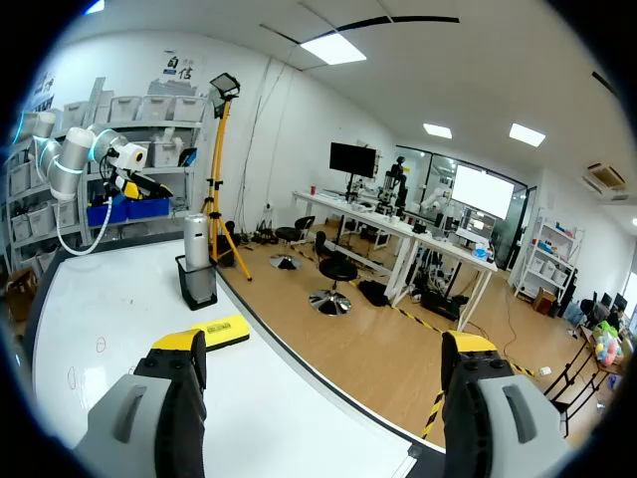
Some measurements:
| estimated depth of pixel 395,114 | 3.6 metres |
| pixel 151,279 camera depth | 0.4 metres |
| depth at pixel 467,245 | 1.8 metres |
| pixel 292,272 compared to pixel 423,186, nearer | pixel 292,272 |
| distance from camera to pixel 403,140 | 5.1 metres |
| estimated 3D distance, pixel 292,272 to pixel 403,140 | 5.1 metres |
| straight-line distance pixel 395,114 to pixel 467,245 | 3.3 metres |
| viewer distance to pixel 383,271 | 2.3 metres |
